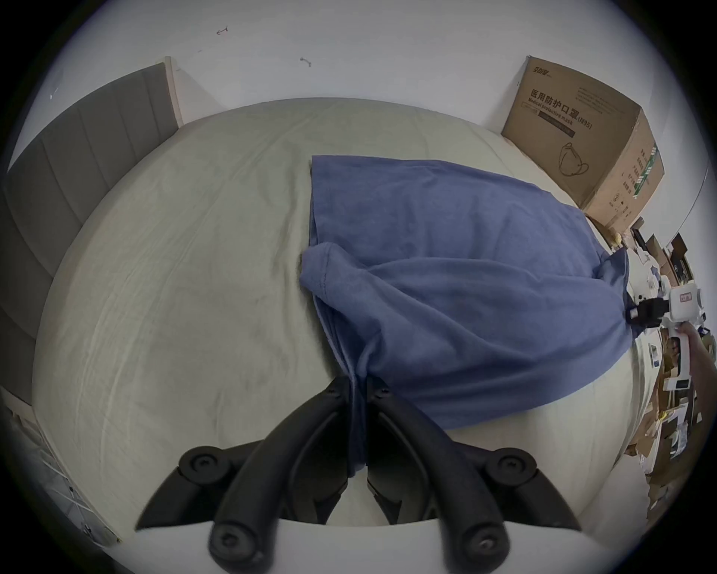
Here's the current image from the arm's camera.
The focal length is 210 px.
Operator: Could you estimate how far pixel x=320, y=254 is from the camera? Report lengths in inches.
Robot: Around 6.5 inches
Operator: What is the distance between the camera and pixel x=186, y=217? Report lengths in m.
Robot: Around 0.195 meters
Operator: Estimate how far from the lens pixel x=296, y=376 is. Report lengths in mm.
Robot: Around 125 millimeters
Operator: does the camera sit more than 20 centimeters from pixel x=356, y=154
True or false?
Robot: True
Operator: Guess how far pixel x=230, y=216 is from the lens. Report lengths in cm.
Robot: Around 19.7 centimeters
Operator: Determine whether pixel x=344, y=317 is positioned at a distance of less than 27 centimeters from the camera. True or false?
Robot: True
